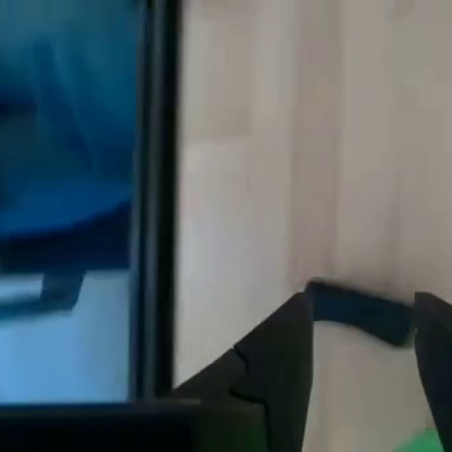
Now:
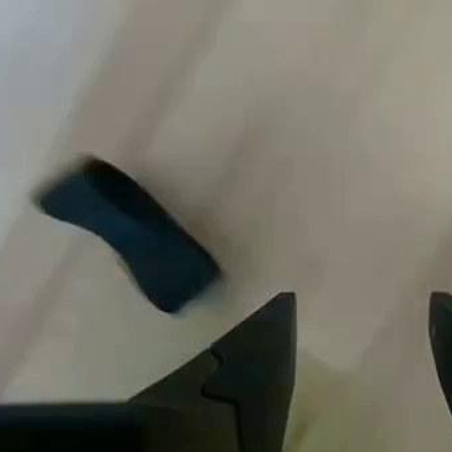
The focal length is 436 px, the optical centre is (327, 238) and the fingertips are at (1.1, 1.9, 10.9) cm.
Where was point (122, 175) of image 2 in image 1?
[328, 282]
